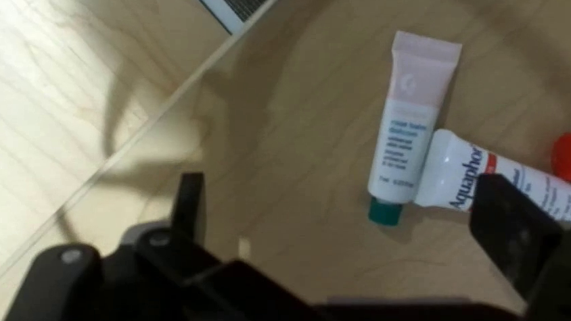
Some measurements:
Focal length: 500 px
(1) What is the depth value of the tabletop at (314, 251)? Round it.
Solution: 20 centimeters
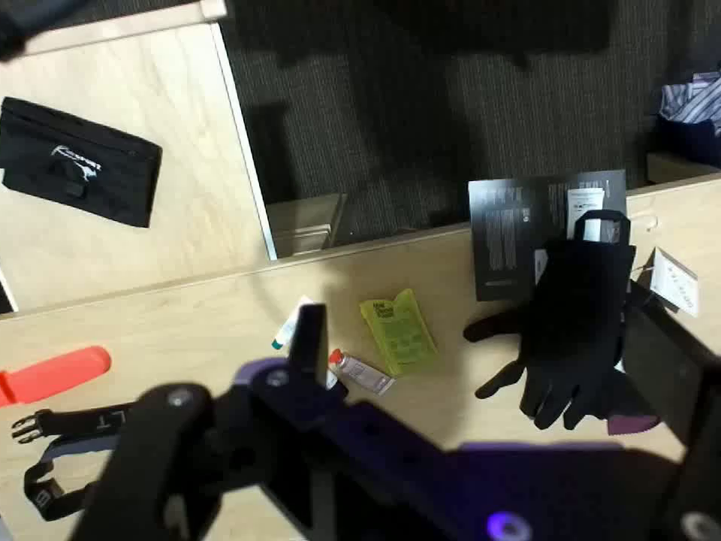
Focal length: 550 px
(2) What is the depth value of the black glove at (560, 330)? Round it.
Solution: 55 centimeters
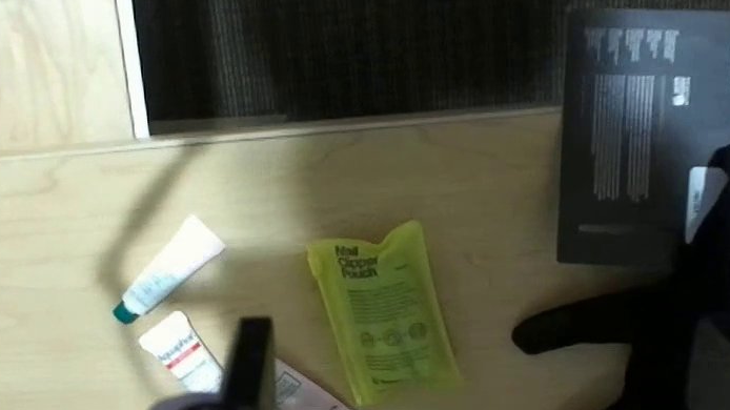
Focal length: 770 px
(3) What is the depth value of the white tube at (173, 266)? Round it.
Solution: 40 centimeters
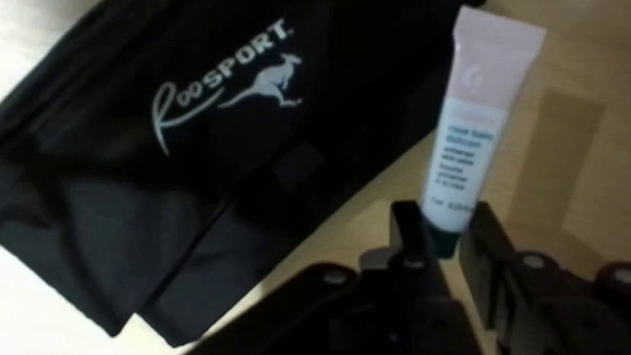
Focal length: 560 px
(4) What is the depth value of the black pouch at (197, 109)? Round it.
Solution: 18 centimeters
